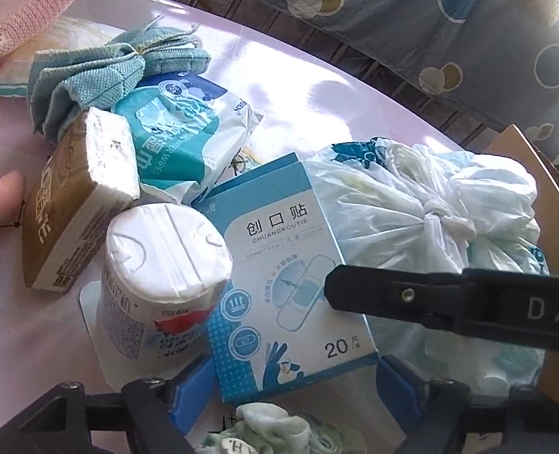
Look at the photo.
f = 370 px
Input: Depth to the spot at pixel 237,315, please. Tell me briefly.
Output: 6.4 inches, roughly.
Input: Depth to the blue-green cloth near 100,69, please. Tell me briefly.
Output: 7.1 inches, roughly.
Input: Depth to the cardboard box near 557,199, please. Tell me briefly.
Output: 11.2 inches, roughly.
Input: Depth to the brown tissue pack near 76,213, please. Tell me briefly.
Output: 5.2 inches, roughly.
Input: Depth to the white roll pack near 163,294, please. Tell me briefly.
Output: 4.8 inches, roughly.
